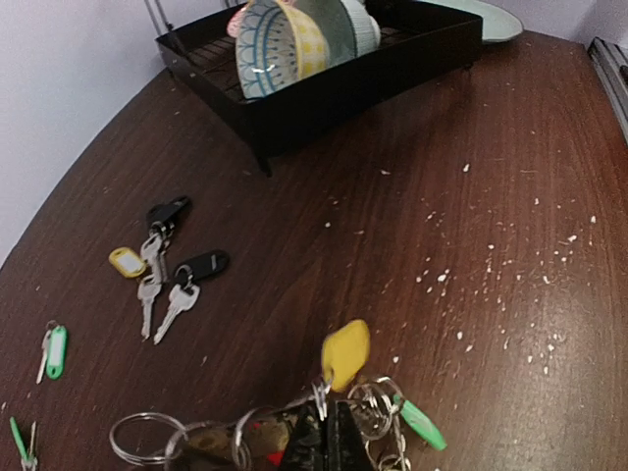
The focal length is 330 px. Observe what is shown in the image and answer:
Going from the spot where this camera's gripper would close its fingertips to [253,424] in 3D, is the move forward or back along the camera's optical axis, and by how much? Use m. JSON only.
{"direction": "forward", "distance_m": 0.081}

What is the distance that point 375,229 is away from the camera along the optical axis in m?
0.234

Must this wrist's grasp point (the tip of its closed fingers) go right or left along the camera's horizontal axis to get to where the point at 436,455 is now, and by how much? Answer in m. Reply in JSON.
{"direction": "right", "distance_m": 0.061}

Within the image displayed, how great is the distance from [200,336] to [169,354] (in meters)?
0.029

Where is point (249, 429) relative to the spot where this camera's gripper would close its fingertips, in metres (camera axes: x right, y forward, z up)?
(-0.045, 0.079, -0.057)

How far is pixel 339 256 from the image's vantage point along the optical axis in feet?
0.749

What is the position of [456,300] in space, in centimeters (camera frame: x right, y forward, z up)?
(8.4, 19.5, -3.5)

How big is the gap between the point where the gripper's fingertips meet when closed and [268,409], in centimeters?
10.4

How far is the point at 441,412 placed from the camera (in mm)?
162

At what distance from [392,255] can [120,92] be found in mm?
511

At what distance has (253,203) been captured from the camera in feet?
0.883

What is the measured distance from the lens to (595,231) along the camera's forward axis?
0.648 ft

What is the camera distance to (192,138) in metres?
0.343

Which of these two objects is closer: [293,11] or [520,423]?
[520,423]

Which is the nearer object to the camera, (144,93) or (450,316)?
(450,316)

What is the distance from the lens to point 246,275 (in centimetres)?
23.3

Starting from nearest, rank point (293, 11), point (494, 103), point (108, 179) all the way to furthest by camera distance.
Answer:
1. point (293, 11)
2. point (494, 103)
3. point (108, 179)

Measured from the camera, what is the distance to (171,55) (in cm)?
35.7

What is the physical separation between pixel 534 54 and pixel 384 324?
42.5cm

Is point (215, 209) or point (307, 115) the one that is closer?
point (307, 115)

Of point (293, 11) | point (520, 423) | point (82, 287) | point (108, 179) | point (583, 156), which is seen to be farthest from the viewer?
point (108, 179)

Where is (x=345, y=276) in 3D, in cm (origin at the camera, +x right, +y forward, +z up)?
(1.5, 21.9, -2.1)

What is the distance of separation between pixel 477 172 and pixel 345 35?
16.1cm

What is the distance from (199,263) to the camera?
24.2 centimetres

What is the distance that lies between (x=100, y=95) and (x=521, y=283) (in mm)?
590

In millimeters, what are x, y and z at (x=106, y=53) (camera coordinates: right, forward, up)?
(-345, 385, 305)

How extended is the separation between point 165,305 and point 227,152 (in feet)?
0.537
